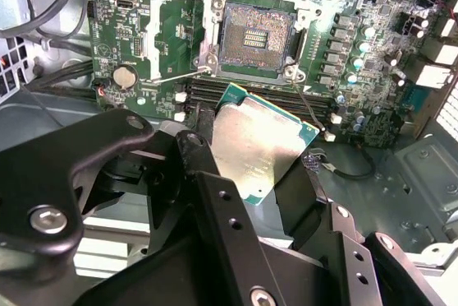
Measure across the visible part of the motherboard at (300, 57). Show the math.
True size ≈ 30.7 cm
Endpoints: (93, 57), (456, 57)
Apparent size = 456 − 93 = 363 px
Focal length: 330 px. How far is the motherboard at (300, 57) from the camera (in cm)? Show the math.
Distance = focal length × true size / apparent size = 330 × 30.7 / 363 = 27.9 cm
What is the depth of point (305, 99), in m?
0.310
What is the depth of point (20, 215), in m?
0.061
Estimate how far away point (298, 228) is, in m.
0.130
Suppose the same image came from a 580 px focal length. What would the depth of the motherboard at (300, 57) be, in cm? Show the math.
Distance = focal length × true size / apparent size = 580 × 30.7 / 363 = 49.1 cm
